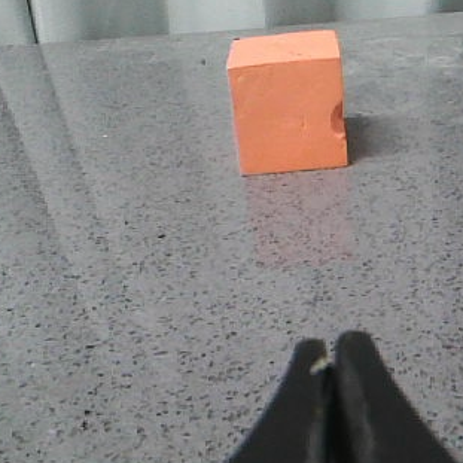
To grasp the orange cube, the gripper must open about 57 mm.
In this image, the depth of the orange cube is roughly 381 mm.
